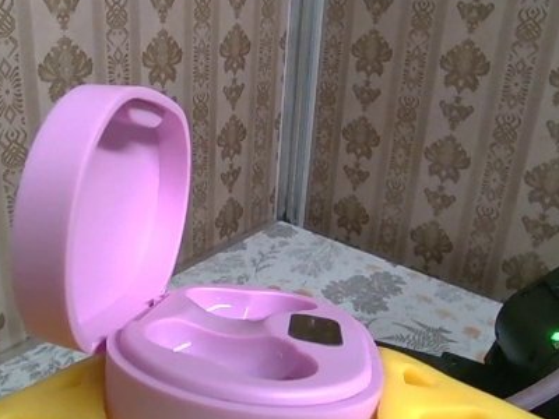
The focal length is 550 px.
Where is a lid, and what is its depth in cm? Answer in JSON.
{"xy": [104, 189], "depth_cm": 9.6}
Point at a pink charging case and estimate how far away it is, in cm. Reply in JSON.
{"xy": [243, 391], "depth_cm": 6.1}
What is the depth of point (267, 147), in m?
0.92
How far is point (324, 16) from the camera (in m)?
0.86
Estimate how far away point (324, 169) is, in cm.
93.9
